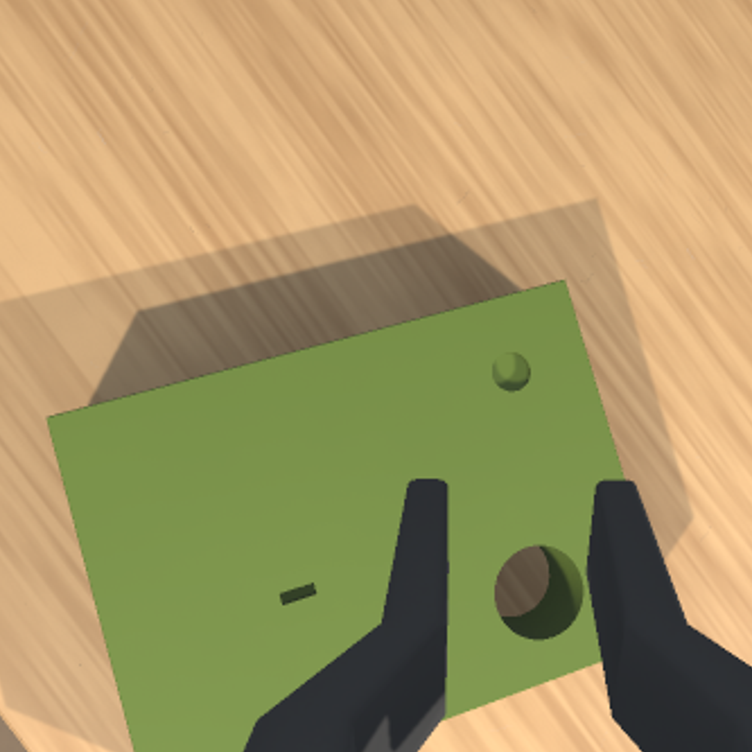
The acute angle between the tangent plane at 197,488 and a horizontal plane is 0 degrees.
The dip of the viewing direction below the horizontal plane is 83 degrees.
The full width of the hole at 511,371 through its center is 1.6 centimetres.
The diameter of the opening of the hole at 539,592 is 3.7 centimetres.
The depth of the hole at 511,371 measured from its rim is 0.4 centimetres.
